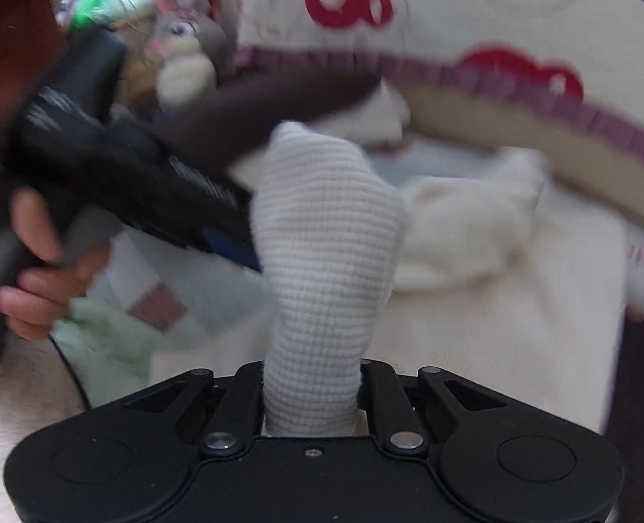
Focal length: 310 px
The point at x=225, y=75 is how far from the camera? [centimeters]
54.1 cm.

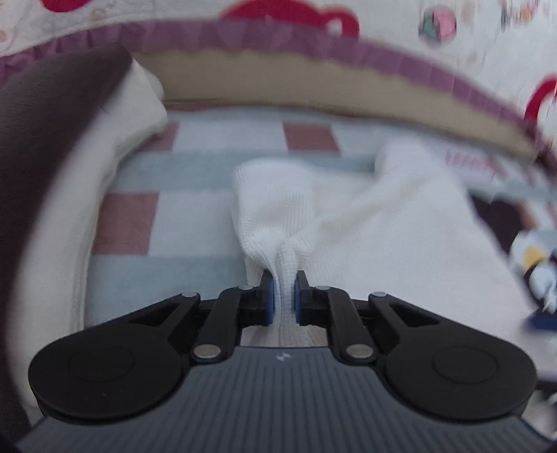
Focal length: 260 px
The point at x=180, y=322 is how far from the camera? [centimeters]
7.2 cm.

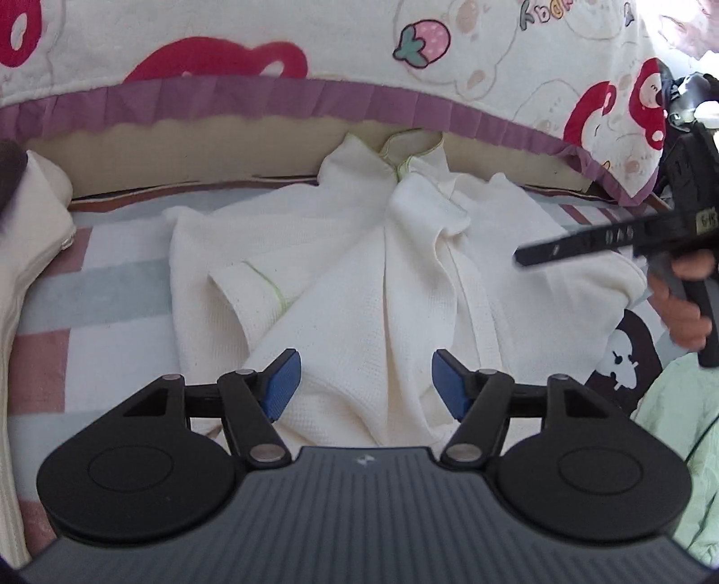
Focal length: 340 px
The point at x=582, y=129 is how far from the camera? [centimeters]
47.2 cm.

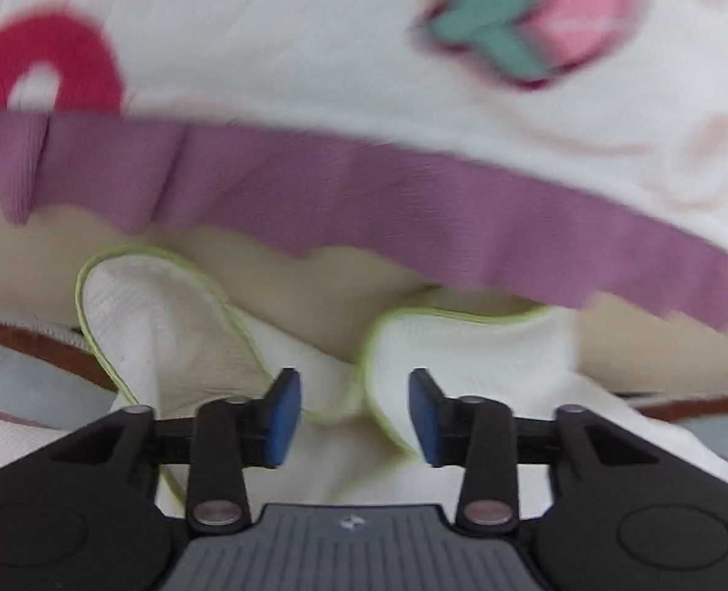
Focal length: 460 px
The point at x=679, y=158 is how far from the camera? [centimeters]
17.3 cm.

